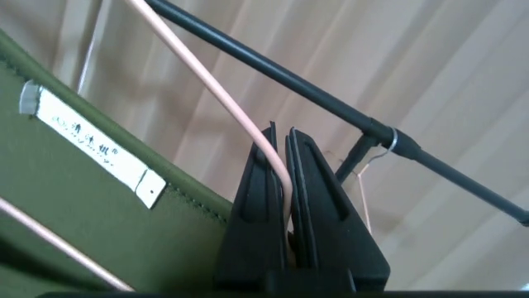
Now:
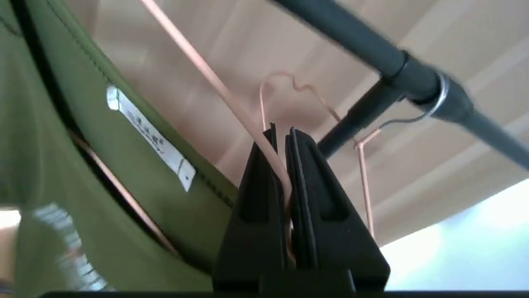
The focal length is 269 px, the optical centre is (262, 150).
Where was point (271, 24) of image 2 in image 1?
[298, 115]
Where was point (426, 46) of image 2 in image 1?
[414, 129]
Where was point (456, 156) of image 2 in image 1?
[479, 231]
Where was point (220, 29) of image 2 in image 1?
[264, 119]
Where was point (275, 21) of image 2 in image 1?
[300, 114]
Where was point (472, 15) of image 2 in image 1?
[441, 107]
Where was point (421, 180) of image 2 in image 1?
[451, 259]
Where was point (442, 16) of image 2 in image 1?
[419, 108]
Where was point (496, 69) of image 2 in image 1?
[479, 146]
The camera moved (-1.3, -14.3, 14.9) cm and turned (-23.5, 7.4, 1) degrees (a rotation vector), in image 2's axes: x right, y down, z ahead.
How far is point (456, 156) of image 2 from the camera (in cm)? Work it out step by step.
Same point in image 1: (479, 231)
Lens distortion: small
With the camera's turn undone = (479, 231) rotated by (23.5, -7.4, -1) degrees = (422, 113)
Disparity in y = 113 - 156 = -43 px
Pixels from centre = 113 - 150 = -37 px
Depth = (focal length · move down - pixels from centre · move ahead) / disparity = (269 · (-14.3) - (-37) · 14.9) / (-43) = (-3846.7 - (-551.3)) / (-43) = -3295.4 / (-43) = 76.6 cm
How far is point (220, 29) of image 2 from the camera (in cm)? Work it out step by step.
Same point in image 1: (264, 119)
Lens distortion: small
With the camera's turn undone = (264, 119) rotated by (23.5, -7.4, -1) degrees = (225, -6)
Disparity in y = -6 - 29 = -35 px
Pixels from centre = -6 - 150 = -156 px
Depth = (focal length · move down - pixels from centre · move ahead) / disparity = (269 · (-14.3) - (-156) · 14.9) / (-35) = (-3846.7 - (-2324.4)) / (-35) = -1522.3 / (-35) = 43.5 cm
